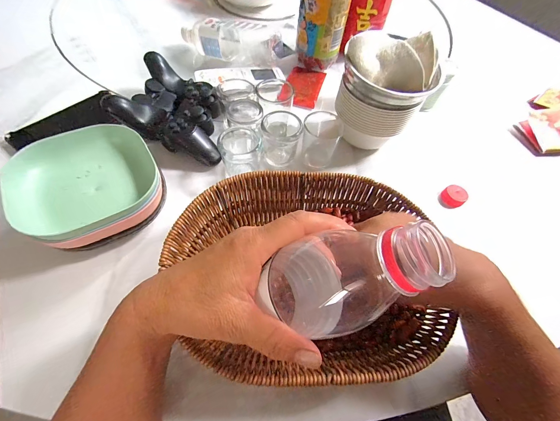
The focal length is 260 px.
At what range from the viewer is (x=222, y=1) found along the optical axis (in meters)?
0.70

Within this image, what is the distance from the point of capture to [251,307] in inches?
6.25

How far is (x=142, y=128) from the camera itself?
1.222 feet

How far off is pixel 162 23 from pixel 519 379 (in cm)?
85.7

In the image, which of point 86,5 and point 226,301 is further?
point 86,5

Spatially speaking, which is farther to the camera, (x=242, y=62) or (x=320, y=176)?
(x=242, y=62)

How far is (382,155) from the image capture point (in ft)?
2.73

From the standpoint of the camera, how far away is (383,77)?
330 mm

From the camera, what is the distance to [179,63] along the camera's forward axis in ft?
1.78

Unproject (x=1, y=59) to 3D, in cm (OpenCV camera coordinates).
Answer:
(-52.9, -28.7, 49.9)

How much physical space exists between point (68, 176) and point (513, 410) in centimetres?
50.8

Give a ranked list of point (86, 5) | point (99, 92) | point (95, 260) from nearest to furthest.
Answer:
point (95, 260)
point (99, 92)
point (86, 5)

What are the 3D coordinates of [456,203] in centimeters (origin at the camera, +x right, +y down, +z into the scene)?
(24.1, -0.9, 35.9)

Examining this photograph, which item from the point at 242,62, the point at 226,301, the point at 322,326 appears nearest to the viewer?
the point at 226,301

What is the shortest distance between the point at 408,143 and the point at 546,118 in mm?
342

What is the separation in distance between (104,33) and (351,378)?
0.78m

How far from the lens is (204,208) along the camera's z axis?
0.915 ft

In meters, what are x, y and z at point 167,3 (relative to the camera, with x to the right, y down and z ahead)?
(-0.294, -0.543, 0.689)

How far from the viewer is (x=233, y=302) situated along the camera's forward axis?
0.520 ft

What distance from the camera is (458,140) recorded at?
61.4 centimetres

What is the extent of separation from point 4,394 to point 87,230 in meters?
0.15

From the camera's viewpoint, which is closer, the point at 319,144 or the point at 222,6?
the point at 319,144

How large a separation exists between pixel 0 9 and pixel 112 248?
748 millimetres
